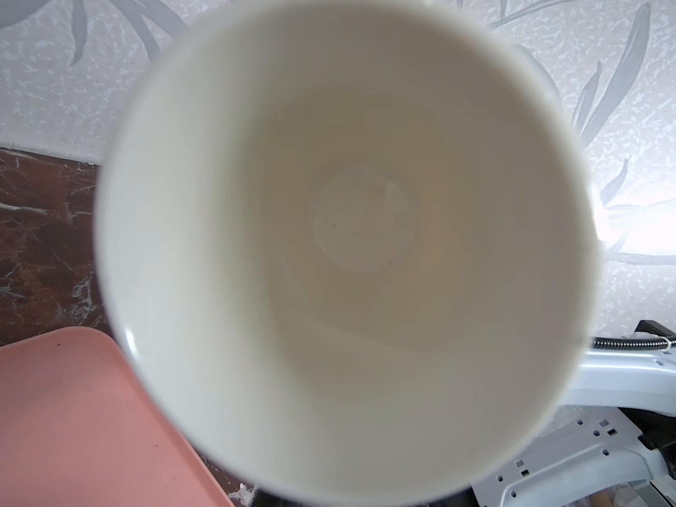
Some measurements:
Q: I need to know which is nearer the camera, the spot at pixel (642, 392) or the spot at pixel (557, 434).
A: the spot at pixel (642, 392)
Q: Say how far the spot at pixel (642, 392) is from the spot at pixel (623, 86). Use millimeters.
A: approximately 566 millimetres
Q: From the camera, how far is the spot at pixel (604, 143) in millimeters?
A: approximately 560 millimetres
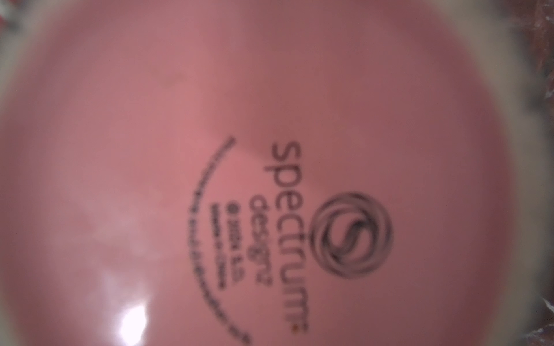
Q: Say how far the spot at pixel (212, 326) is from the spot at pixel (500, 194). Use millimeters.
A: approximately 68 millimetres
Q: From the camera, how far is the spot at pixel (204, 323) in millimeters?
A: approximately 42 millimetres
